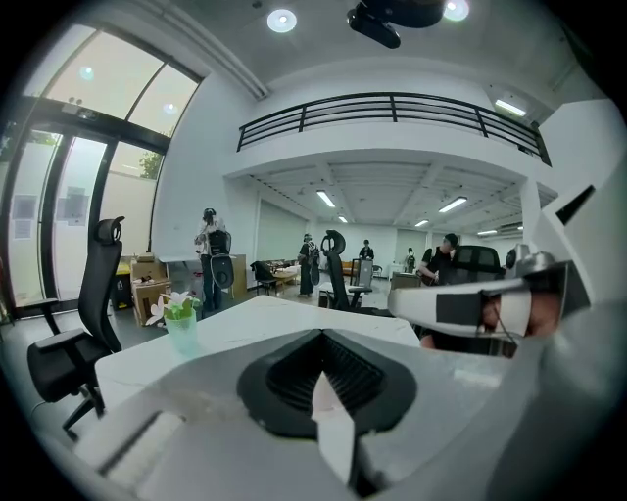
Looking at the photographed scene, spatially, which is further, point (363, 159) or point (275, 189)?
point (275, 189)

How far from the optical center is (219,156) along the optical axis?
7.562 feet

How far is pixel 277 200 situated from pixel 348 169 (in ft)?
7.75

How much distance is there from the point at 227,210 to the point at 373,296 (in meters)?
4.18

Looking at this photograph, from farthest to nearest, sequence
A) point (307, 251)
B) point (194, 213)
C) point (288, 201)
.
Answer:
point (288, 201), point (307, 251), point (194, 213)

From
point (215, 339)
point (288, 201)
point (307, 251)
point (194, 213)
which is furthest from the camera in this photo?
point (288, 201)

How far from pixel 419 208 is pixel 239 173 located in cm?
484.8

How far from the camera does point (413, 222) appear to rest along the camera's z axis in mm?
4281

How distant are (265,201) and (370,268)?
136.96 inches

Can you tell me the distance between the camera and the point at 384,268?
184.62 inches

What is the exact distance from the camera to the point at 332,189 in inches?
139.72

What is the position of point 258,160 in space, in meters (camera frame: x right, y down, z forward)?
(-0.999, -1.572, 2.165)

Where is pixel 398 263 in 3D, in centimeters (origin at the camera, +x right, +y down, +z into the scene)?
(275.1, 34.5, 466.8)

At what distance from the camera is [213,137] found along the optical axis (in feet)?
6.74

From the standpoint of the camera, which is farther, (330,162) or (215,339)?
(330,162)

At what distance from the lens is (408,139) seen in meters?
1.40

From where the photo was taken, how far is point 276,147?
2.03 metres

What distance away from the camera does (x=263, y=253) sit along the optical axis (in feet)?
12.82

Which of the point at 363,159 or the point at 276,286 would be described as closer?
the point at 363,159

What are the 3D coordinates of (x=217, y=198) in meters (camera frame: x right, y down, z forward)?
(-1.946, -1.092, 2.486)

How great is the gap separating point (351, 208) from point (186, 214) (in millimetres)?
4302

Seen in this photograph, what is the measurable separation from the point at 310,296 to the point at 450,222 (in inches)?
209.55

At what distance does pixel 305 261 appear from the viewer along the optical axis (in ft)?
11.06
